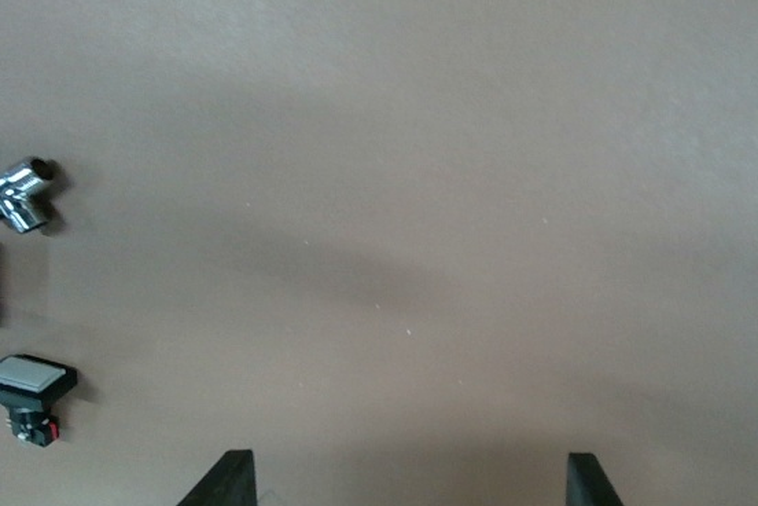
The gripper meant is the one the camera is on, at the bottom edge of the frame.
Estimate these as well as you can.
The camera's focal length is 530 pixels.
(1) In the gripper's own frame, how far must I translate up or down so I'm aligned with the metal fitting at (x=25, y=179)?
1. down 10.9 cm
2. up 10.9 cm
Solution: 2. up 10.9 cm
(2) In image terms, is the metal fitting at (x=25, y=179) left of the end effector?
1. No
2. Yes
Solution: 2. Yes
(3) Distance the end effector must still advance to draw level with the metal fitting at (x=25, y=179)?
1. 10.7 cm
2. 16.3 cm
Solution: 2. 16.3 cm
